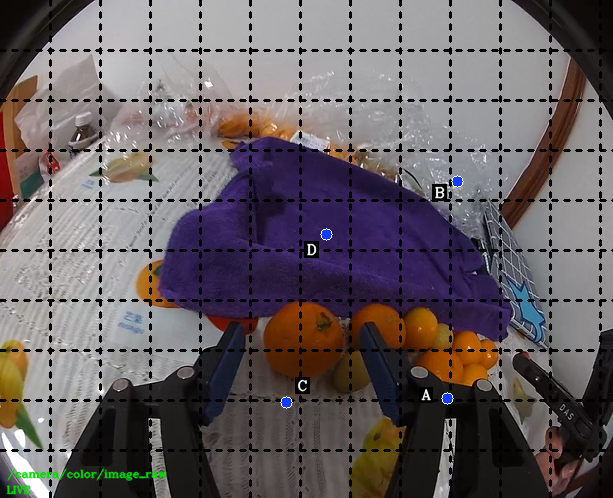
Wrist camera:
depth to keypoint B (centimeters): 33.4
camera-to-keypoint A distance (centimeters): 5.9
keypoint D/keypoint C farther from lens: keypoint D
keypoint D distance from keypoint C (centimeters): 15.0
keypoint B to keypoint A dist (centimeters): 40.7
